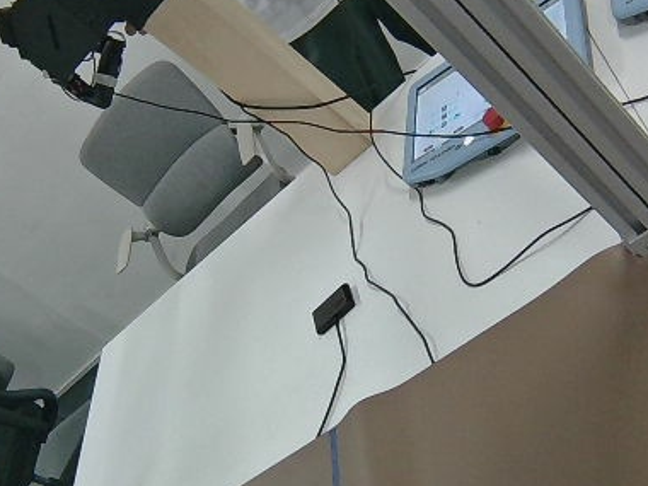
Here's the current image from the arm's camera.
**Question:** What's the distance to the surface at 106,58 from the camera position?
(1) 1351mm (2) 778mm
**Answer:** 1

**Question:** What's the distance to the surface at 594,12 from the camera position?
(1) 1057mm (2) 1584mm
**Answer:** 1

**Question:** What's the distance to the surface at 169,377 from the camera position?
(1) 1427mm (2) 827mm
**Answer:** 1

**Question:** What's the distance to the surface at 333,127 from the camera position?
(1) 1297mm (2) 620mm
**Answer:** 1

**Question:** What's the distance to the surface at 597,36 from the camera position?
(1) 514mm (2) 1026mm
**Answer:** 2

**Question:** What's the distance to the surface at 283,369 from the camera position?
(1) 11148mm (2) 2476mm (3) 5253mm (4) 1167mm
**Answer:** 4

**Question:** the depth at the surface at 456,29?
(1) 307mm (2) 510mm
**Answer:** 2

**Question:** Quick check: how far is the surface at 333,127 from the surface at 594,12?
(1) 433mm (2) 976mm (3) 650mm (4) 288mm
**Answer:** 1

